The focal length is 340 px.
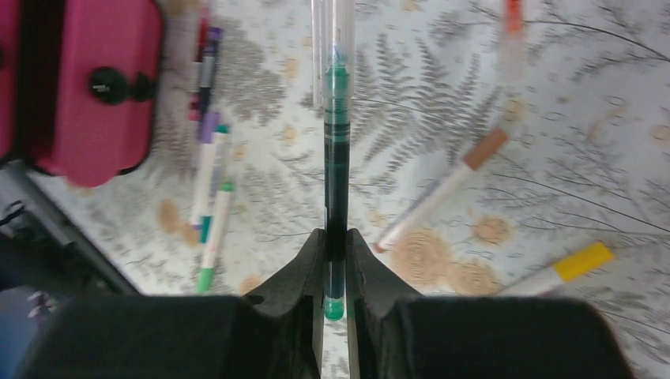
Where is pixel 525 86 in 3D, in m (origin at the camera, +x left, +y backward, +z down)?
(-0.121, -0.219, -0.069)

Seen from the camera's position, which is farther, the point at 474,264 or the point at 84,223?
the point at 84,223

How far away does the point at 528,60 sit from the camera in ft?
0.71

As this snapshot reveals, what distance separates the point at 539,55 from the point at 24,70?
0.40m

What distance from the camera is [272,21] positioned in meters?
0.31

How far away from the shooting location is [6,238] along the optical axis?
49.6 cm

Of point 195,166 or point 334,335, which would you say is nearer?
point 334,335

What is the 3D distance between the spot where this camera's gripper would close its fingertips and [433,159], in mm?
130

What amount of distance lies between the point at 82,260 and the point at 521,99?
573 millimetres

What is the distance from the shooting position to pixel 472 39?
232mm

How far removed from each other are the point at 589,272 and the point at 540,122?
0.10 m

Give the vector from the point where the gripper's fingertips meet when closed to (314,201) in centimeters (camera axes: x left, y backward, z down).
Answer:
(2.0, -14.9, -1.1)

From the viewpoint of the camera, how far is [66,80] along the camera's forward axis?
0.26 m

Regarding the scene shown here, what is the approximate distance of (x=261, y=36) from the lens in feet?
1.03

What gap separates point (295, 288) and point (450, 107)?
0.661ft

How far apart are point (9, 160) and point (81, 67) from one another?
0.11 meters

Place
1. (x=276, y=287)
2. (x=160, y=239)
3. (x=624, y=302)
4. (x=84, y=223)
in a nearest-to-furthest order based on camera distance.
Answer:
(x=276, y=287) < (x=624, y=302) < (x=160, y=239) < (x=84, y=223)

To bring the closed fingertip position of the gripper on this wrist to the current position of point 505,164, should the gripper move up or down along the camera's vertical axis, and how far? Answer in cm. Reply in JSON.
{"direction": "up", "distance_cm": 3.8}

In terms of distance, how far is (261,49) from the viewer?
314 mm

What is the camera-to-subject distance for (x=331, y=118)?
121 millimetres

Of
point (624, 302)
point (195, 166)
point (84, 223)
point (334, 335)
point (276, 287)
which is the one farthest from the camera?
point (84, 223)

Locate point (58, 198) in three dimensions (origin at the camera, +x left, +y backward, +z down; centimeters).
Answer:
(42.0, -50.8, 0.8)

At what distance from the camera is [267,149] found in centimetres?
31.9

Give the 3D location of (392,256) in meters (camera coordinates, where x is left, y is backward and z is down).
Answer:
(-0.042, -0.268, 0.049)

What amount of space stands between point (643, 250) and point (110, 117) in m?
0.40

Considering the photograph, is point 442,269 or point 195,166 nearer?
point 442,269

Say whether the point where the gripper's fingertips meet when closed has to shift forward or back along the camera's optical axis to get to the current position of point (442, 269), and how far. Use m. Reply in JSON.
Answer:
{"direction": "forward", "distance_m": 0.102}
